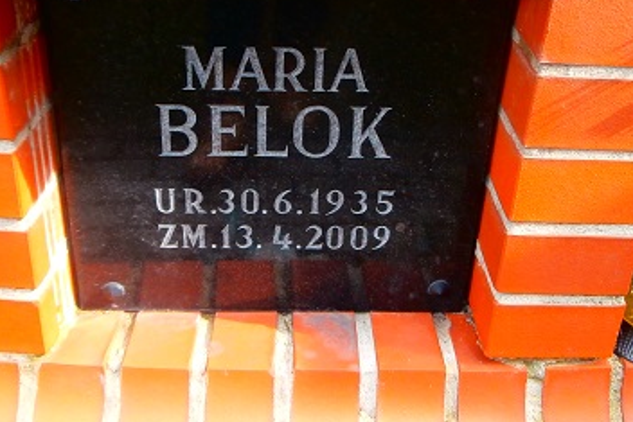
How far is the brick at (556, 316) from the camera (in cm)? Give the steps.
Edges: (468, 302), (616, 341)
True size ≈ 15.4 cm
Size in pixels = √((616 − 468)² + (341 − 302)²) = 153 px
Focal length ≈ 830 px
Distance from the camera = focal length × true size ÷ size in pixels = 830 × 15.4 ÷ 153 = 83.5 cm
